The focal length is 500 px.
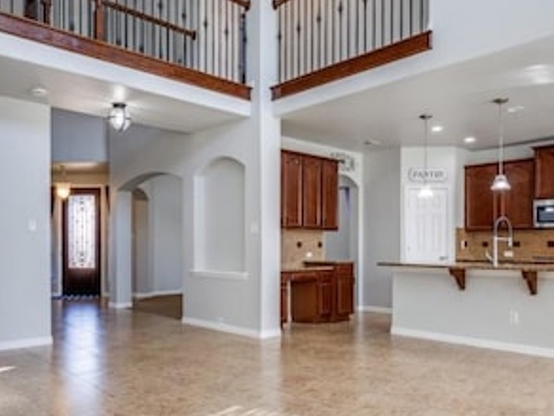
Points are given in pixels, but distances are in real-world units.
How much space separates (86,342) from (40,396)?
7.00 feet

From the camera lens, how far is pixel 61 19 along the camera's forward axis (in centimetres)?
745

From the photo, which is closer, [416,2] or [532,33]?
[532,33]

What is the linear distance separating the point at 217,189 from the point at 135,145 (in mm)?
2206

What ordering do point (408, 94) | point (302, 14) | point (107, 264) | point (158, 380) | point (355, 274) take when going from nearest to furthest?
point (158, 380)
point (408, 94)
point (302, 14)
point (355, 274)
point (107, 264)

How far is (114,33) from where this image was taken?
779cm

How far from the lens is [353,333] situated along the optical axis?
652 centimetres

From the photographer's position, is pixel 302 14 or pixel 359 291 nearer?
pixel 302 14

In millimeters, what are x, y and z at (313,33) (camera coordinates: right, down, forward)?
(440, -2171, 6644)

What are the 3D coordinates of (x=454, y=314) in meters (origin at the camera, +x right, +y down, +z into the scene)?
(2.05, 1.27, 5.93)

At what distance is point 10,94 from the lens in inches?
213

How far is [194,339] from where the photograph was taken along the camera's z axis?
19.5 ft

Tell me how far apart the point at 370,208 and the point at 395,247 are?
0.86 metres

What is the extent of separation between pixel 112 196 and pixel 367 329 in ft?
16.7

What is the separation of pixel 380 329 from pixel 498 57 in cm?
377

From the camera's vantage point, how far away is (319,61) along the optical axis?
6583 mm

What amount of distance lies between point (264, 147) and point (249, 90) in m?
0.73

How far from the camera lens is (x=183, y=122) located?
6.69 meters

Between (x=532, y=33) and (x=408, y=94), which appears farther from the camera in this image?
(x=408, y=94)

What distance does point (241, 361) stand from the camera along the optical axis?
482cm

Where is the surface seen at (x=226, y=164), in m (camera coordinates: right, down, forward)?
(-0.74, -0.59, 7.20)

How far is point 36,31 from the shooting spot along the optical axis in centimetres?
457

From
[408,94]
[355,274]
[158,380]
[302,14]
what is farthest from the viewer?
[355,274]
